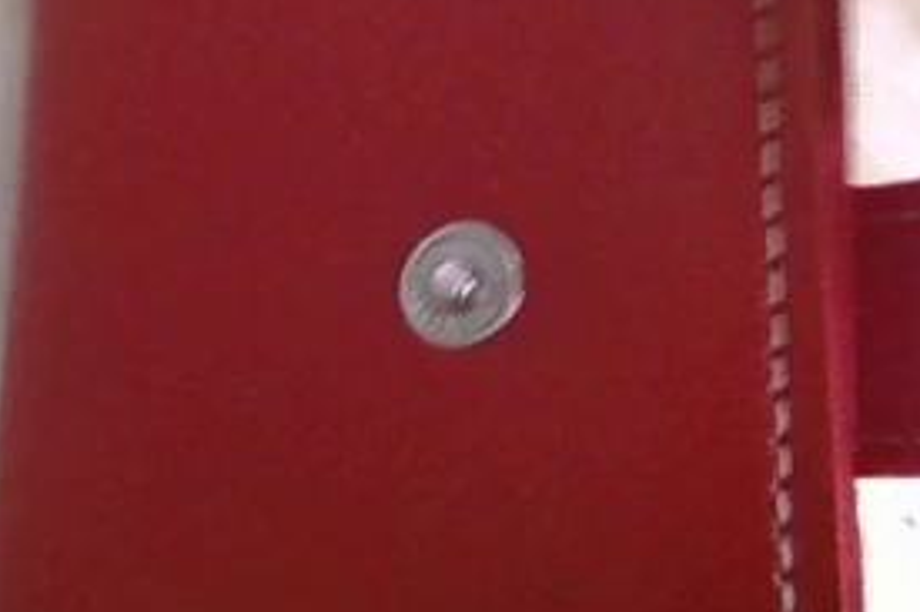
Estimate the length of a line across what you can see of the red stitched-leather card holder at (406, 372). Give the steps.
True size: about 7.0 cm
Edges: (11, 311), (848, 311)
Apparent size = 848 - 11 = 837 px
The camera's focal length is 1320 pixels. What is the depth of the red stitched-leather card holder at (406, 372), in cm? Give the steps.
Distance = focal length * true size / apparent size = 1320 * 7.0 / 837 = 11.0 cm
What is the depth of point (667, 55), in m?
0.10
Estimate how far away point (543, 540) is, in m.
0.09
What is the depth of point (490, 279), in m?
0.10
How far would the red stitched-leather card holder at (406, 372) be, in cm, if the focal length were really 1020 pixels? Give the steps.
Distance = focal length * true size / apparent size = 1020 * 7.0 / 837 = 8.5 cm
